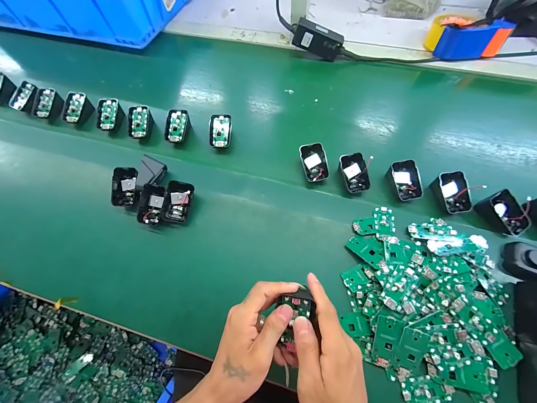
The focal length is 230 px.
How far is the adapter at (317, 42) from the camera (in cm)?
56.1
